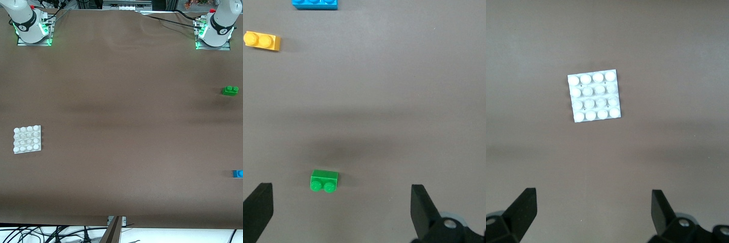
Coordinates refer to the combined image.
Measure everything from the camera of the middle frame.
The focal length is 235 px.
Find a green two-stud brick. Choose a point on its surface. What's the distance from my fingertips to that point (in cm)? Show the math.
Where the fingertips would meet: pixel (343, 189), depth ~ 16.4 cm
Green two-stud brick: pixel (324, 180), depth ~ 56.0 cm
Forward = object depth - fingertip depth = 56.0 - 16.4 = 39.6 cm
Right of the fingertips ~ -6.9 cm
Down from the fingertips ~ 12.9 cm
Straight-line distance = sqrt(forward**2 + right**2 + down**2) = sqrt(39.6**2 + (-6.9)**2 + 12.9**2) = 42.2 cm
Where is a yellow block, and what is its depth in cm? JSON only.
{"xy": [262, 41], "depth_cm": 48.7}
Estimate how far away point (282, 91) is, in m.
0.55
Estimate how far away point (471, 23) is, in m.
0.54
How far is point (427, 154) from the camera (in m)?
0.59
